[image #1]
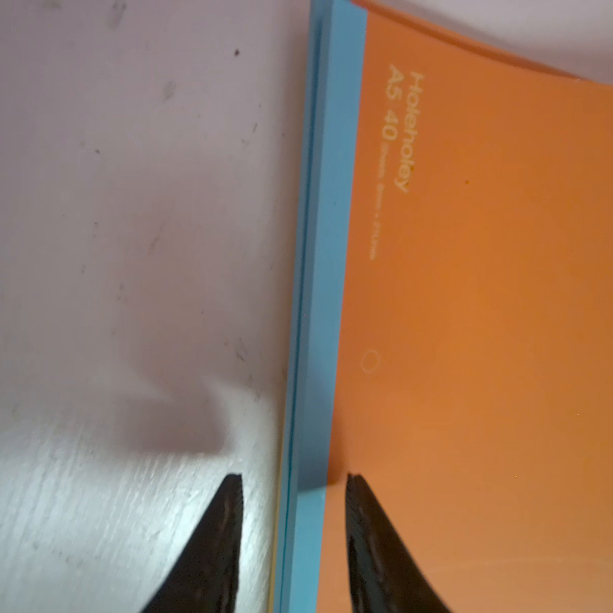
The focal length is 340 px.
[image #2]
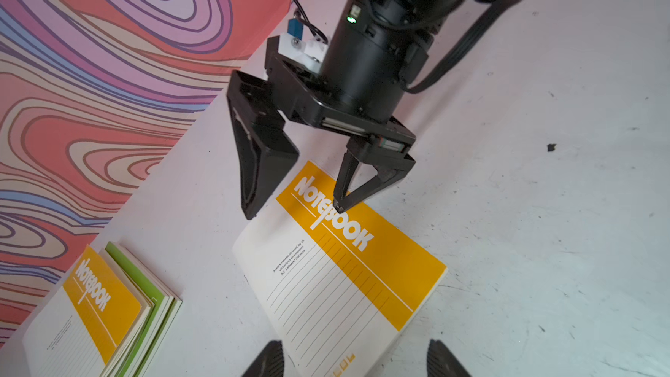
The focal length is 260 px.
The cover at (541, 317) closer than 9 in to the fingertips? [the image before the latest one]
yes

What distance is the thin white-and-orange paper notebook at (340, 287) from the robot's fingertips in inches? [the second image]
From the fingertips, the distance to the thin white-and-orange paper notebook at (340, 287) comes to 5.3 in.

